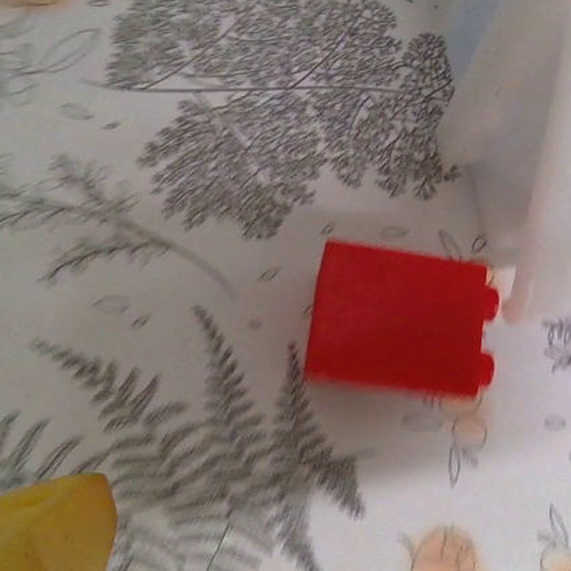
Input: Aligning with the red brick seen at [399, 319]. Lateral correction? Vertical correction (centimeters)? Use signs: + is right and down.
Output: (1.2, -1.8)
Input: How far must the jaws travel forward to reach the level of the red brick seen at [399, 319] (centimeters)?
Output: 3.4
